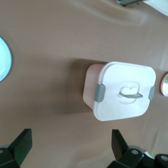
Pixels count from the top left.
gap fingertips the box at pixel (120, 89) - 0.418 m.
